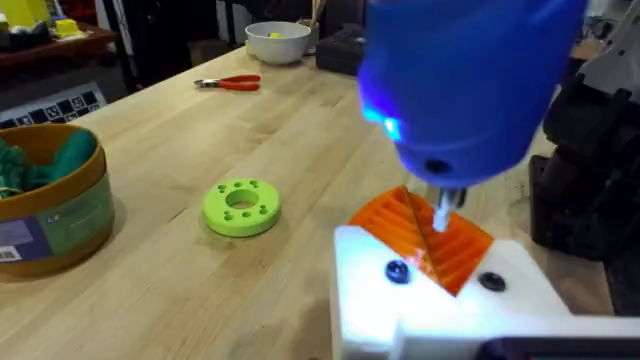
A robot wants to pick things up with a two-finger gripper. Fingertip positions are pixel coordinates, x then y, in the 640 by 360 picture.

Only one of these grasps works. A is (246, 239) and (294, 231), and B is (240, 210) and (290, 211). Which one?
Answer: B

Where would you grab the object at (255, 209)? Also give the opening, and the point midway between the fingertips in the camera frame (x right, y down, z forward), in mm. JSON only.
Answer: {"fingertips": [[225, 252], [245, 205]], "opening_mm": 76, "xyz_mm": [-90, 49, 406]}

